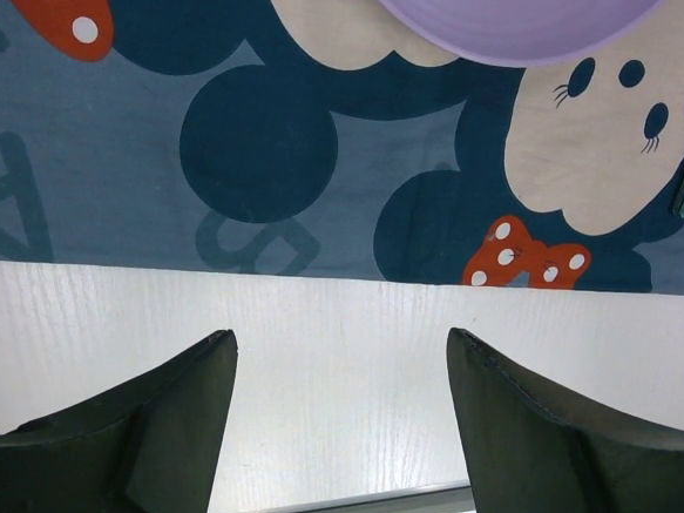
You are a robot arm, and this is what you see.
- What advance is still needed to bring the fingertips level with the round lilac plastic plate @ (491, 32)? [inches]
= 5.6
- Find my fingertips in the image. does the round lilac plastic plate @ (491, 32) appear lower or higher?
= higher
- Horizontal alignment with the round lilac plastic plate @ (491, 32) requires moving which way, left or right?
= right
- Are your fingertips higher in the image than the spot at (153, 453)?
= yes
